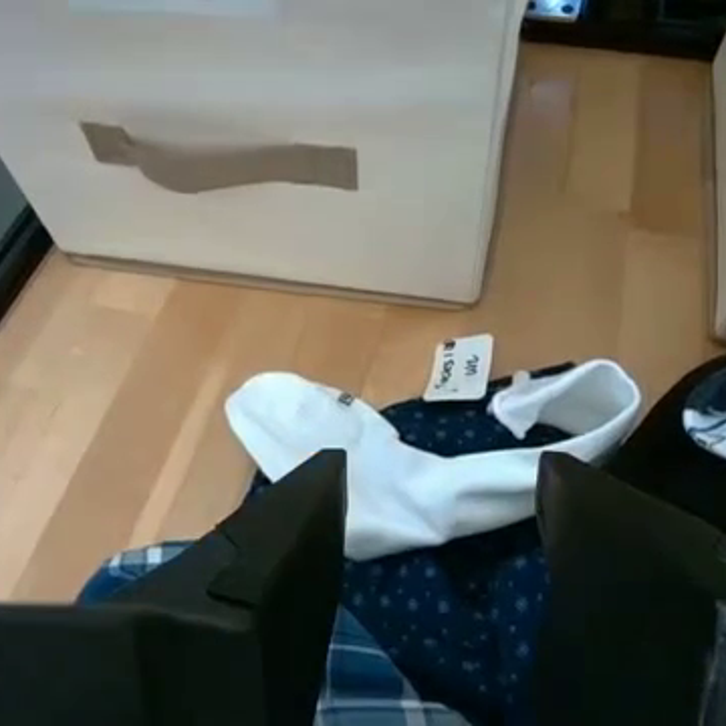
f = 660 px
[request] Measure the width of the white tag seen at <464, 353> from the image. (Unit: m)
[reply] Probably around 0.032 meters.
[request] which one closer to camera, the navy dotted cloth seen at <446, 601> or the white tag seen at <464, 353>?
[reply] The navy dotted cloth is the nearer one.
